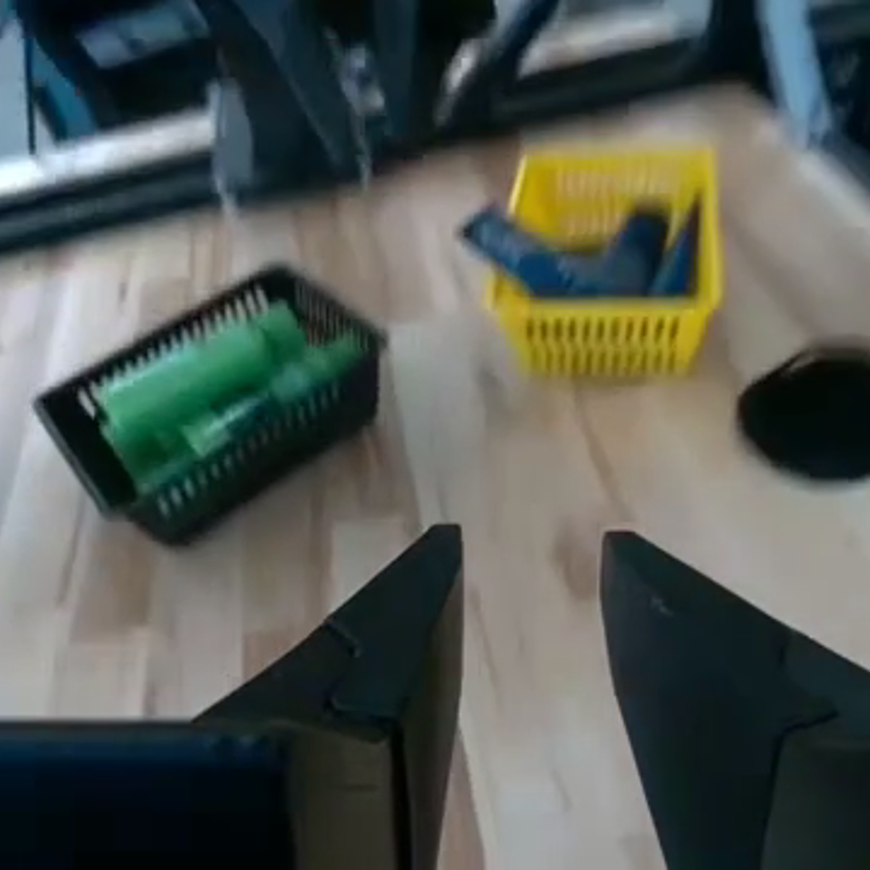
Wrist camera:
The TCP must translate sideways to align with the yellow basket at (631, 337), by 7 cm to the right.
In the gripper's forward direction, the gap from the tips to the yellow basket at (631, 337) measures 29 cm.
The camera is separated from the black basket at (175, 511) by 36 cm.
The side offset from the fingertips to the black basket at (175, 511) works out to 15 cm to the left.
